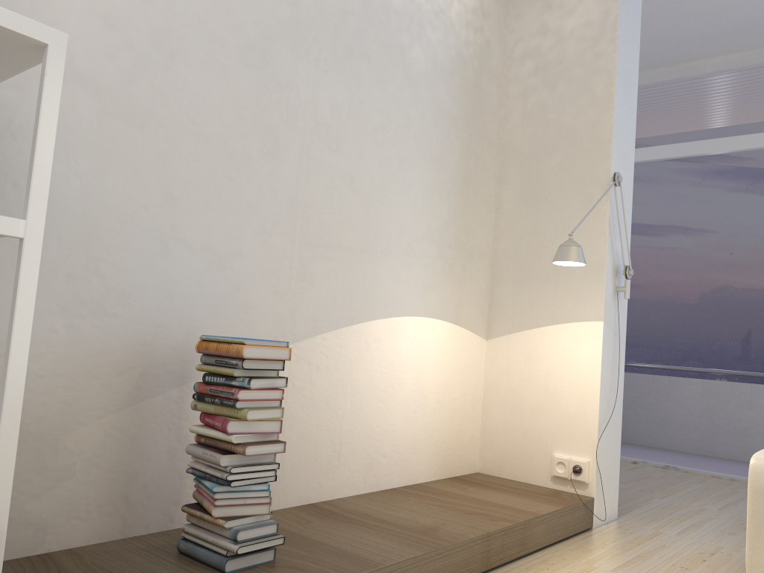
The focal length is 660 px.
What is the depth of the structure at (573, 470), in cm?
354.9
